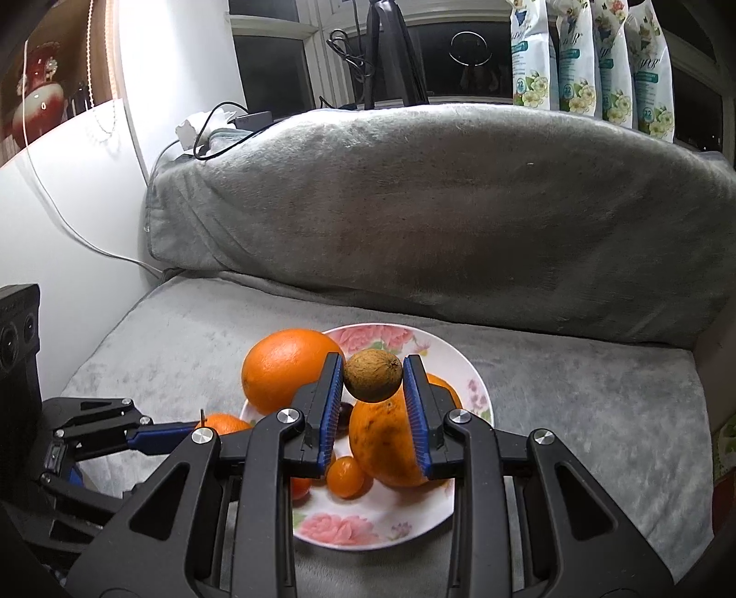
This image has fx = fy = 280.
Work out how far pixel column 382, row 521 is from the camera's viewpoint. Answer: 123 millimetres.
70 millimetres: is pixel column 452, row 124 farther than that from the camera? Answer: Yes.
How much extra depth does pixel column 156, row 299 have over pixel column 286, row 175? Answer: 168 millimetres.
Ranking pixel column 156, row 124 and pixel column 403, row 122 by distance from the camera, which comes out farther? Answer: Pixel column 156, row 124.
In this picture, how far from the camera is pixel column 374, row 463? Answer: 134 millimetres.
